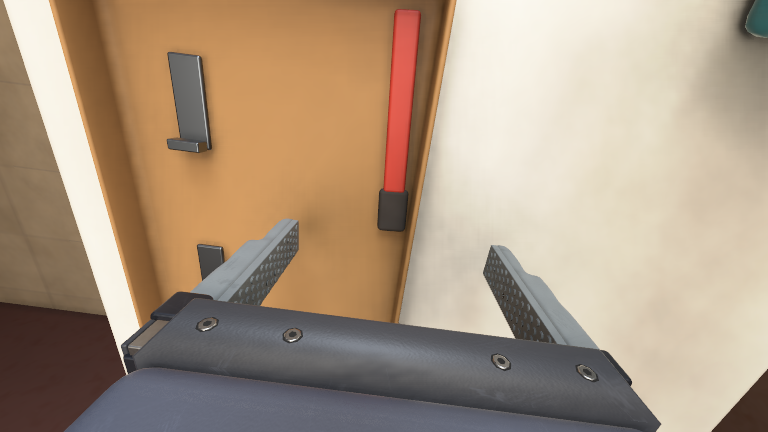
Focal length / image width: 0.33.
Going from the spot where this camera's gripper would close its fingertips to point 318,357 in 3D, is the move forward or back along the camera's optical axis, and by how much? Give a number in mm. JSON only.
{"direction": "back", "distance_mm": 101}

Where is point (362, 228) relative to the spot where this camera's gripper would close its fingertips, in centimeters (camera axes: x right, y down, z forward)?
(-1.9, -1.0, 1.9)

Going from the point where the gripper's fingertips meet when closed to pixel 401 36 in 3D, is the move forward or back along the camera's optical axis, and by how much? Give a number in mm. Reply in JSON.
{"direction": "back", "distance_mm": 27}

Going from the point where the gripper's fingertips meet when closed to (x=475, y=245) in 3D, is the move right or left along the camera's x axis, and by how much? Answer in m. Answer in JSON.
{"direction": "right", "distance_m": 0.057}

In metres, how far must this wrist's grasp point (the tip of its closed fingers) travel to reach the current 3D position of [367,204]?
0.033

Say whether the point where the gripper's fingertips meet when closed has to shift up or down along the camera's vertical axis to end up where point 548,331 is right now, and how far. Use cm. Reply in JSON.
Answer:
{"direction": "down", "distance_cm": 2.2}

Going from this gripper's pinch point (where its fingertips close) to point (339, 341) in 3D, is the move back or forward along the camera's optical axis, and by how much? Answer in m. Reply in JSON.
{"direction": "back", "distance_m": 0.096}

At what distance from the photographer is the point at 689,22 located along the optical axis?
136 mm

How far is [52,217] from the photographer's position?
119.7 cm

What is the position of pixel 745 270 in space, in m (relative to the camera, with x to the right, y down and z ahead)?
(0.241, 0.036, 0.185)

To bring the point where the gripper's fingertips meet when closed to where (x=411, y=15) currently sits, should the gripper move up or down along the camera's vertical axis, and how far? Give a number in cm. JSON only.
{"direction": "up", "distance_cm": 11.4}

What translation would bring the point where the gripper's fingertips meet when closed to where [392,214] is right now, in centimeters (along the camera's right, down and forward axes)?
(0.0, -1.9, 0.8)

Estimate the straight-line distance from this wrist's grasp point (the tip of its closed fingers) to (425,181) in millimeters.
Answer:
46

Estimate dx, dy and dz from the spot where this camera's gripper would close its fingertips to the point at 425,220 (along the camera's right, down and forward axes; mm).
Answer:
(22, -15, 19)

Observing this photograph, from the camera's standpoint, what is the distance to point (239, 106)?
157 millimetres

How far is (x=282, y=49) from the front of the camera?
14.5cm

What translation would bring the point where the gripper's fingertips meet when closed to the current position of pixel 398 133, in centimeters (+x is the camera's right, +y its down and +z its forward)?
(0.3, -6.4, -1.0)

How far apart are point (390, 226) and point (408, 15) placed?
11.1 cm
